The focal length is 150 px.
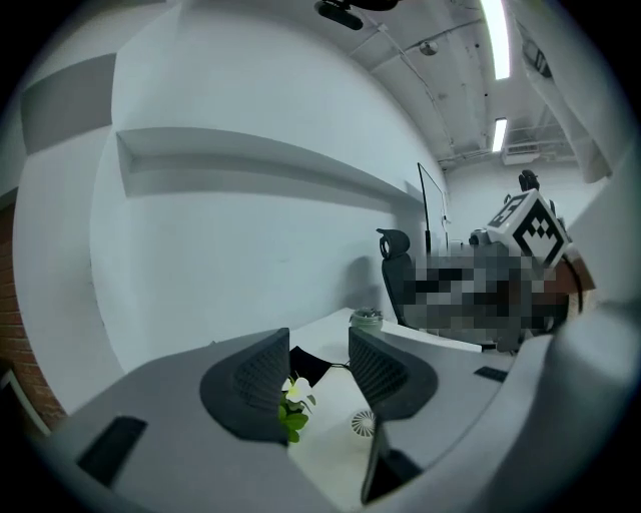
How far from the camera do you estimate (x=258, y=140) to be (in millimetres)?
427

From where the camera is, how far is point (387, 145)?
985 mm

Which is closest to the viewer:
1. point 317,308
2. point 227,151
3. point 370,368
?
point 370,368

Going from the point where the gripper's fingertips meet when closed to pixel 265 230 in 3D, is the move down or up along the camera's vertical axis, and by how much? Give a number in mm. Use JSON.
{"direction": "up", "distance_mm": 152}

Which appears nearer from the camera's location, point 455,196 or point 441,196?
point 441,196

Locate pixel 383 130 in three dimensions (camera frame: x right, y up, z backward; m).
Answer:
(0.506, 1.020, -0.980)

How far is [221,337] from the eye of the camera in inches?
18.51

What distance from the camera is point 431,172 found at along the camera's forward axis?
2099 millimetres

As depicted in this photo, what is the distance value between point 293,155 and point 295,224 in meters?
0.30

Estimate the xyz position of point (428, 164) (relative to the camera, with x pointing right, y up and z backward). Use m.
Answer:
(1.797, 1.522, -2.006)

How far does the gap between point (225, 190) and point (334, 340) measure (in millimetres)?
680

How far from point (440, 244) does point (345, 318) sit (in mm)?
1411

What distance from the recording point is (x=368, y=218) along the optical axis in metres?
1.02

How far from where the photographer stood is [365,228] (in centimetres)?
100.2

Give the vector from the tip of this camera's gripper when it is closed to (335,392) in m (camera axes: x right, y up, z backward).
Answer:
(0.024, -0.268, -0.172)

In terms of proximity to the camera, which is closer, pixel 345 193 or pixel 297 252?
pixel 297 252

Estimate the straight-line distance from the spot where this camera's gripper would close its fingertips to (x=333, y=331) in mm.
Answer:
515

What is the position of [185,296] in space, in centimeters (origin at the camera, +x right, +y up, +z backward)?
(-46.1, -14.0, -40.4)

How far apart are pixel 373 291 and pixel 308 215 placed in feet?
2.38

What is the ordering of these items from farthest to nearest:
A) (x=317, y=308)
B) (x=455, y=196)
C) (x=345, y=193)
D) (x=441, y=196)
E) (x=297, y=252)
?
(x=455, y=196), (x=441, y=196), (x=345, y=193), (x=317, y=308), (x=297, y=252)

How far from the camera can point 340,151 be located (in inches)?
25.16

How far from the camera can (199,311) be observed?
0.43 meters

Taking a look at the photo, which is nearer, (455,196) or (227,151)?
(227,151)

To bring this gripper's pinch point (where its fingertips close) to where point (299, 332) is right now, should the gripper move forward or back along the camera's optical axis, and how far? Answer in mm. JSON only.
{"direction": "forward", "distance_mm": 460}

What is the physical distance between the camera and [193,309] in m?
0.42

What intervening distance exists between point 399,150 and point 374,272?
3.759 feet

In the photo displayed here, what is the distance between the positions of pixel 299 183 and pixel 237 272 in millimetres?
487
